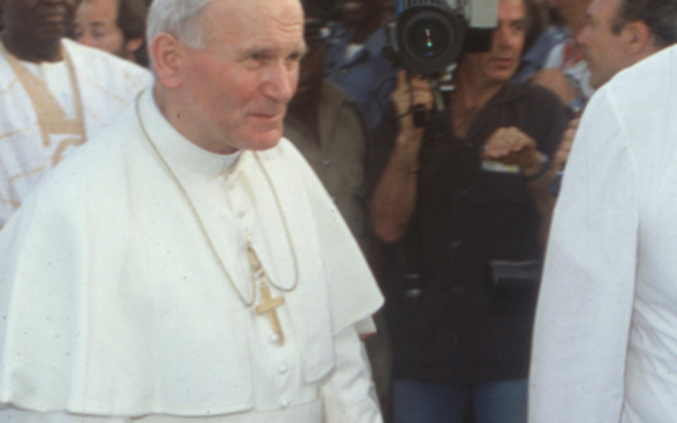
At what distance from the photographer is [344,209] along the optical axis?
12.9 ft

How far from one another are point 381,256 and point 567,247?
1.55m

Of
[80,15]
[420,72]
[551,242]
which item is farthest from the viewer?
[80,15]

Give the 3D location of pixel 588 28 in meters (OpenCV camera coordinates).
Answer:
(0.71, -0.52, 3.37)

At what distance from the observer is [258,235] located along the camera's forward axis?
2642mm

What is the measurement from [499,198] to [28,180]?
168 cm

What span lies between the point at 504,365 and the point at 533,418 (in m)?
1.21

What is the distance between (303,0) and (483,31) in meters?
0.75

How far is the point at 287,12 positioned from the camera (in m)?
2.47

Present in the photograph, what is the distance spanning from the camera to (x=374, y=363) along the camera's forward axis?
390 cm

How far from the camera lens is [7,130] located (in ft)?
14.0

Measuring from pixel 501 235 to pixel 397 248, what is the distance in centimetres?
32

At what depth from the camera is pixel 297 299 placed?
2.61 metres

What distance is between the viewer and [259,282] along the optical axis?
8.43ft

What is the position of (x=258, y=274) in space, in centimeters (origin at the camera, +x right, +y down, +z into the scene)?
(-17, 13, 258)

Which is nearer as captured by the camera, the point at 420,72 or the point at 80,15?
the point at 420,72

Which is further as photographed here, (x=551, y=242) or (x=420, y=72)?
(x=420, y=72)

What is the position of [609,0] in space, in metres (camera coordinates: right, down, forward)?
(0.75, -0.58, 3.29)

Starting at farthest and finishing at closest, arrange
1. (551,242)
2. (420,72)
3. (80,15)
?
(80,15)
(420,72)
(551,242)

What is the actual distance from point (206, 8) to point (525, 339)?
164cm

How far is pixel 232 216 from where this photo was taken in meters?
2.61

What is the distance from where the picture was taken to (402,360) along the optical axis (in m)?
3.70

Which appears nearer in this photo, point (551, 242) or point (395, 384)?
point (551, 242)
